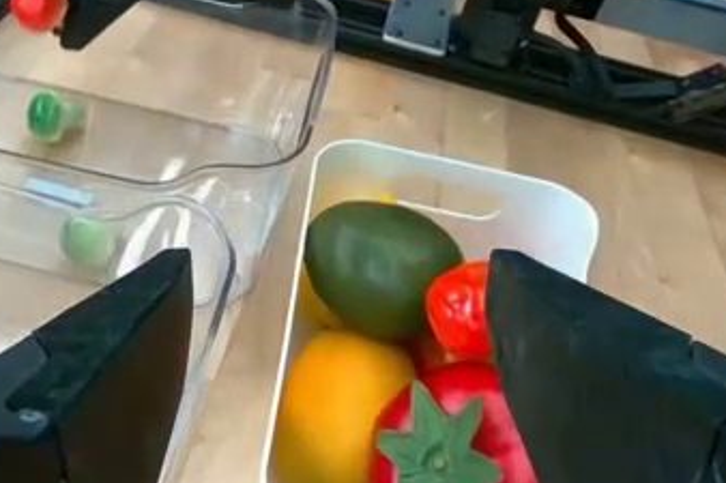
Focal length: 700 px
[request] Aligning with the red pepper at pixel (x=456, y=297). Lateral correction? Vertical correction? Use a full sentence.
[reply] To face the red pepper at pixel (x=456, y=297) head-on, the hand should translate 1.9 inches to the right and 2.7 inches down.
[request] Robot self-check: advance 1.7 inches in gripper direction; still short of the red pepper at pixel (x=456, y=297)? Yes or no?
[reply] yes
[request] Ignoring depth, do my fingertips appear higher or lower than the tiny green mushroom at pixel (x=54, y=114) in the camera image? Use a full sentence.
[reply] The fingertips are lower in the camera image.
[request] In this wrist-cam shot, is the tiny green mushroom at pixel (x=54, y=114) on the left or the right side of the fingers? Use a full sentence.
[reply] Aligning the TCP with the tiny green mushroom at pixel (x=54, y=114) requires a shift to the left.
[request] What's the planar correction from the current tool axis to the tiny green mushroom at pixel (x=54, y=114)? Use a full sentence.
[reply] The alignment correction needed for the tiny green mushroom at pixel (x=54, y=114) in the gripper frame is 5.8 inches to the left and 2.4 inches down.
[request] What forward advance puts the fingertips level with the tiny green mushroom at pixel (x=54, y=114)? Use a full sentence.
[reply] The forward offset of the tiny green mushroom at pixel (x=54, y=114) from the gripper's fingertips along the tool axis is 11.7 inches.
